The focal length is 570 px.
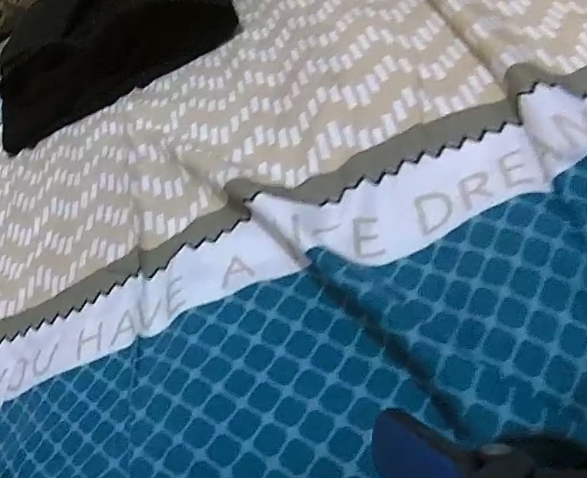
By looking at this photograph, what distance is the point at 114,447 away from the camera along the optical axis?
0.192m

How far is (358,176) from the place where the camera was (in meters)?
0.241

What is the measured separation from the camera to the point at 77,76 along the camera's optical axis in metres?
0.411

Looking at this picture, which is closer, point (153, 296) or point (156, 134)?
point (153, 296)

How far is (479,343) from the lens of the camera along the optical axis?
171 millimetres

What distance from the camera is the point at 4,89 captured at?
421mm

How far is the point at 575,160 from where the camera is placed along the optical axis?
0.620ft

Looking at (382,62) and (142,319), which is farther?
(382,62)

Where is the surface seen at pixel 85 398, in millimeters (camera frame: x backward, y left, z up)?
(-220, 85, -66)

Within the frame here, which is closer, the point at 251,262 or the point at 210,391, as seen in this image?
the point at 210,391

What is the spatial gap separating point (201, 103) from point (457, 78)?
0.534ft

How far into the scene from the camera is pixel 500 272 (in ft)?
0.598

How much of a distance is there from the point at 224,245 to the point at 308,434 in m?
0.101

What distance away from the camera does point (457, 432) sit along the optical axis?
15.6 cm

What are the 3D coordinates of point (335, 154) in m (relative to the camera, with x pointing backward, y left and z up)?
(-0.257, -0.019, 0.038)

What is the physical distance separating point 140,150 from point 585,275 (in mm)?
260

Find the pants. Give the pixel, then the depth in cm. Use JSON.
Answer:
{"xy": [119, 22], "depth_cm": 38.8}

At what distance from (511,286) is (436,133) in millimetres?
85
